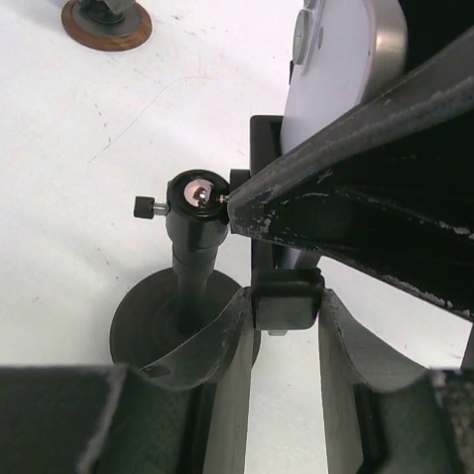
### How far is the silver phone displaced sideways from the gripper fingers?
right 1.4 cm

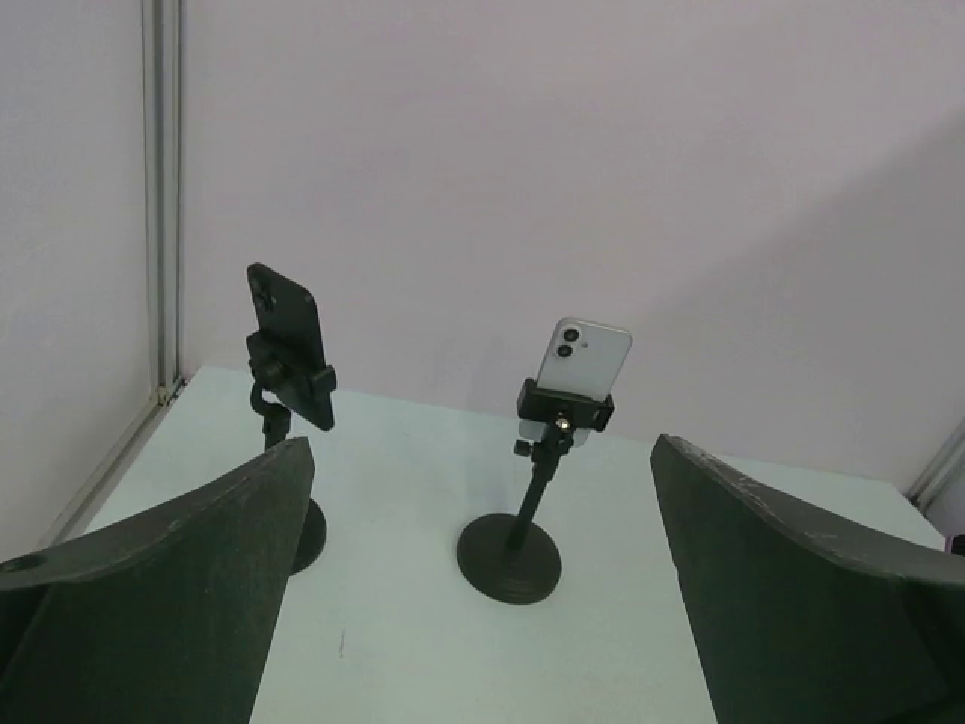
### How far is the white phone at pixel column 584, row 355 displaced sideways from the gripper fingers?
right 9.1 cm

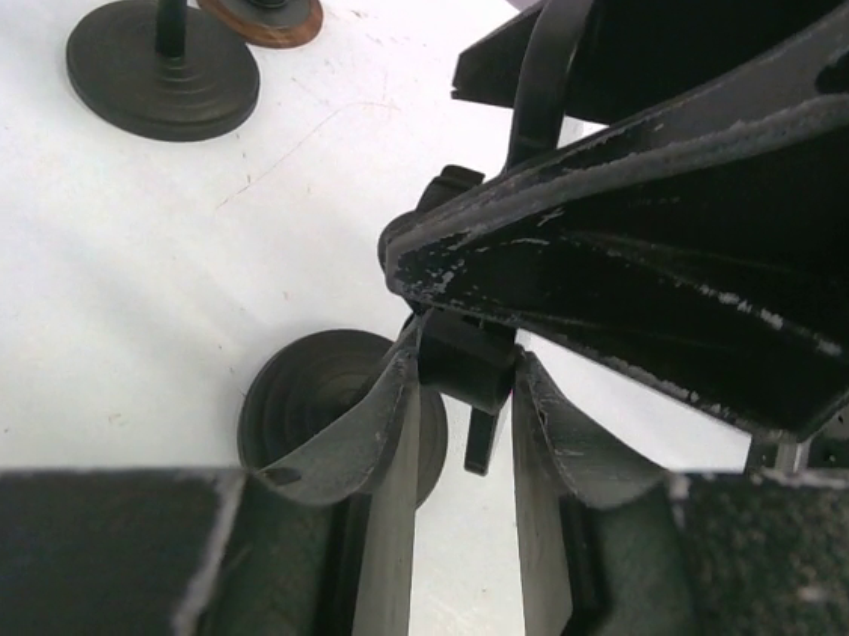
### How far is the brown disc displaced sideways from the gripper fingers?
left 14.8 cm

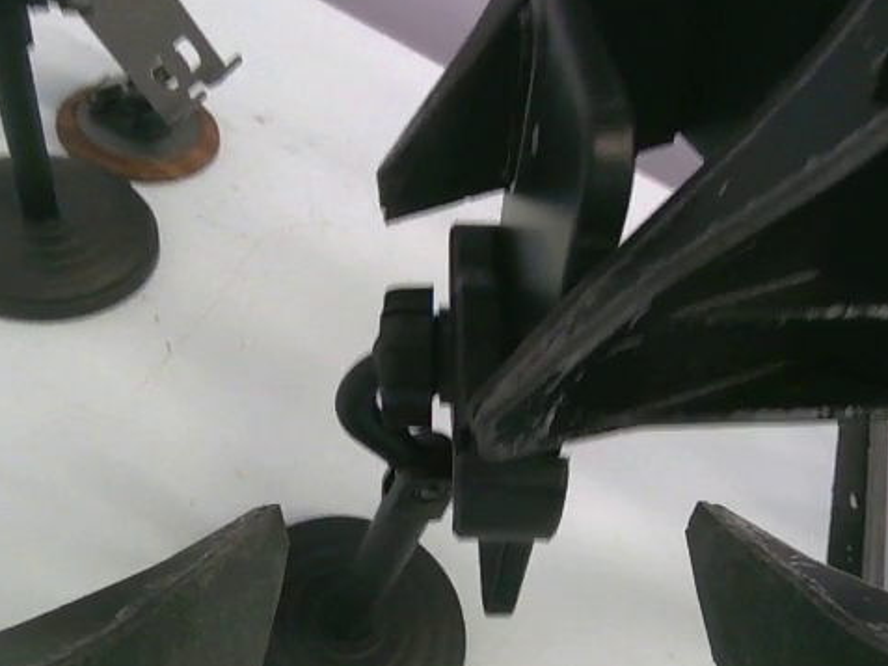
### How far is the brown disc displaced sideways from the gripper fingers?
left 20.9 cm

